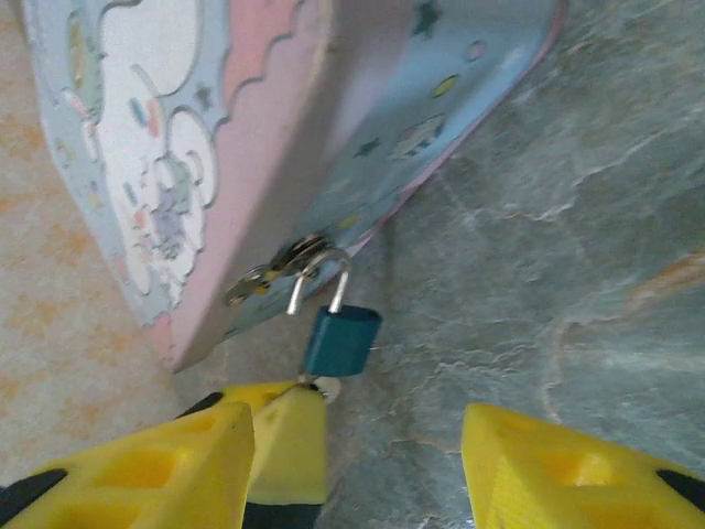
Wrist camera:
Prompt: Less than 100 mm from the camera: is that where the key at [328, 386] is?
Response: no

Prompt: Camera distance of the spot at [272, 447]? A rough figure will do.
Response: 138 mm

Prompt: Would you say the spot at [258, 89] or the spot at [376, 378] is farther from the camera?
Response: the spot at [376, 378]

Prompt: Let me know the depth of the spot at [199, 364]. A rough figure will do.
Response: 405 mm

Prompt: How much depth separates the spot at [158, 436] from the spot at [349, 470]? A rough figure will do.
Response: 180 mm

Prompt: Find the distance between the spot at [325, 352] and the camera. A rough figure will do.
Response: 149 mm

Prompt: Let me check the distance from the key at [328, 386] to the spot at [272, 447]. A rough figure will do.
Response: 31 mm

